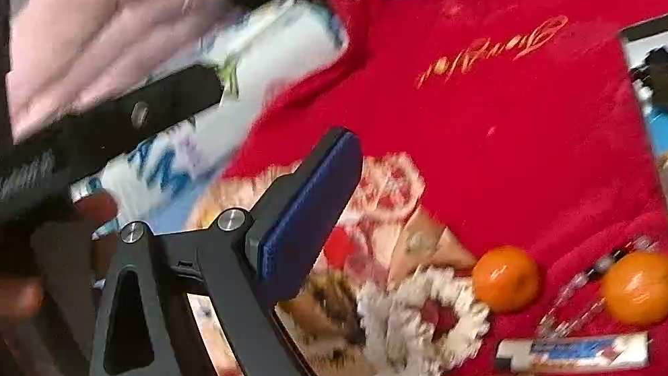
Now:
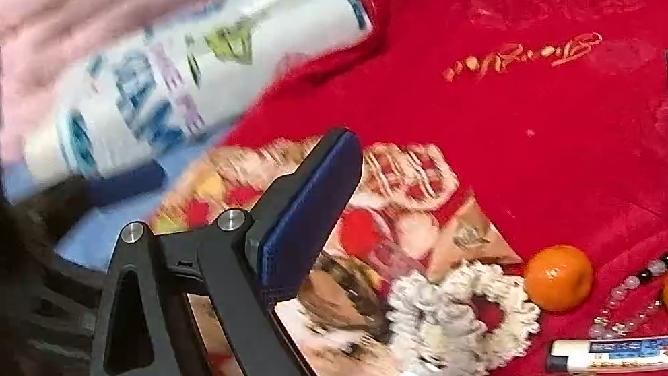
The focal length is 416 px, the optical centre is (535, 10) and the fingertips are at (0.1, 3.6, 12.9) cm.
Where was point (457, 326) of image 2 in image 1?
[407, 331]
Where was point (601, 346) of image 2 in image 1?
[542, 347]
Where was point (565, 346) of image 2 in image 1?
[509, 346]
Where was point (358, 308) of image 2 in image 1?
[330, 317]
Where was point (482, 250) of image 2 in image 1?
[434, 256]
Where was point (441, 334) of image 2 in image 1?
[401, 338]
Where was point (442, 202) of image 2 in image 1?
[410, 209]
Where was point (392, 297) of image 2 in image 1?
[360, 305]
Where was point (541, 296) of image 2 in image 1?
[488, 298]
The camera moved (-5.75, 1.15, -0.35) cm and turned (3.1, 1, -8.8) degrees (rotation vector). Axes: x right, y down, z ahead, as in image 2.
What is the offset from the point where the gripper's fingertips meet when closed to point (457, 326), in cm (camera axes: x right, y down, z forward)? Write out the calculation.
Match in image 1: (407, 331)
Lens distortion: too large to triangulate
Depth ≈ 15.4 cm
Right of the camera ≈ -3.7 cm
Down from the camera ≈ 15.1 cm
From the fingertips = (right, down, depth) - fingertips = (-3.7, 15.1, 15.4) - (0.1, 3.6, 12.9) = (-3.8, 11.5, 2.5) cm
Between the fingers? no
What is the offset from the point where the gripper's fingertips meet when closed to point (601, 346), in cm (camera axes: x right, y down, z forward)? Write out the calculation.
Match in image 1: (542, 347)
Lens distortion: too large to triangulate
Depth ≈ 15.0 cm
Right of the camera ≈ 3.2 cm
Down from the camera ≈ 16.2 cm
From the fingertips = (right, down, depth) - fingertips = (3.2, 16.2, 15.0) - (0.1, 3.6, 12.9) = (3.1, 12.6, 2.1) cm
Between the fingers? no
